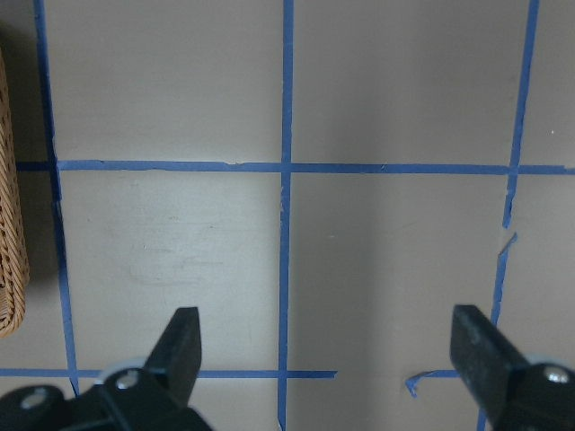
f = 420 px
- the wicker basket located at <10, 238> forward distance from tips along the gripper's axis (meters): 0.212
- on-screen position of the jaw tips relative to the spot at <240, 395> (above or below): above
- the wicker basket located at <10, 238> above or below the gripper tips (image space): above
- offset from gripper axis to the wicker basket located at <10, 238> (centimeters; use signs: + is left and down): (27.3, 2.9)
